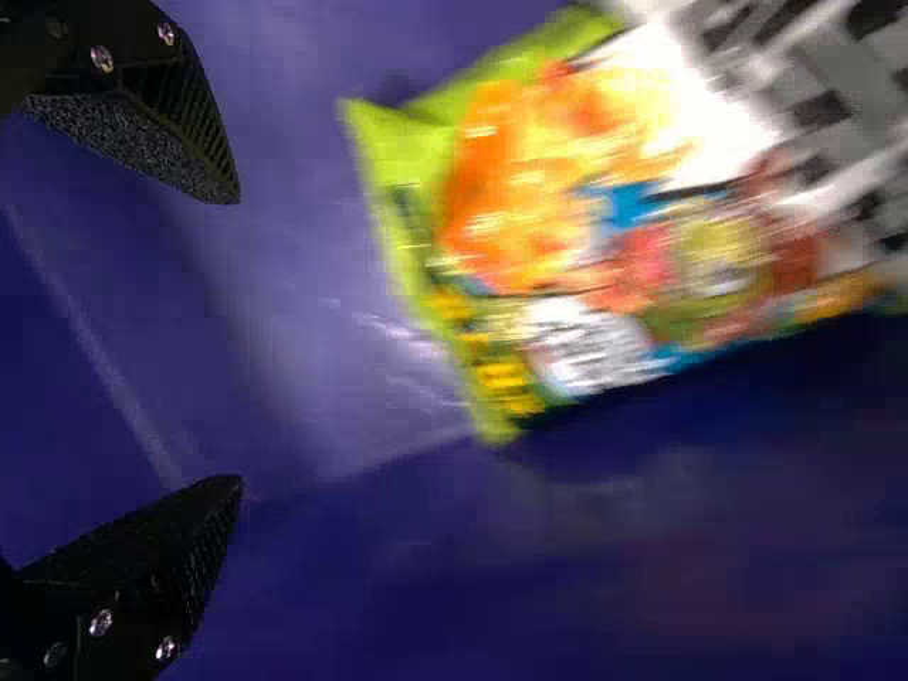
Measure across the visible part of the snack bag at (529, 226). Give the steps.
Actual size ≈ 15.2 cm
Edges: (394, 277), (777, 134)
Apparent size = √((777 − 394)² + (277 − 134)²) = 409 px
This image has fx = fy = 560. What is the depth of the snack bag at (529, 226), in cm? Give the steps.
Depth = focal length × actual size / apparent size = 560 × 15.2 / 409 = 20.8 cm
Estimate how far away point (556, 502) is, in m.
0.18
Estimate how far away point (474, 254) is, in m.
0.22
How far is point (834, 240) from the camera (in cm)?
18.2
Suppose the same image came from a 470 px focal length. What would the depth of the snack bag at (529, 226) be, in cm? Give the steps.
Depth = focal length × actual size / apparent size = 470 × 15.2 / 409 = 17.5 cm
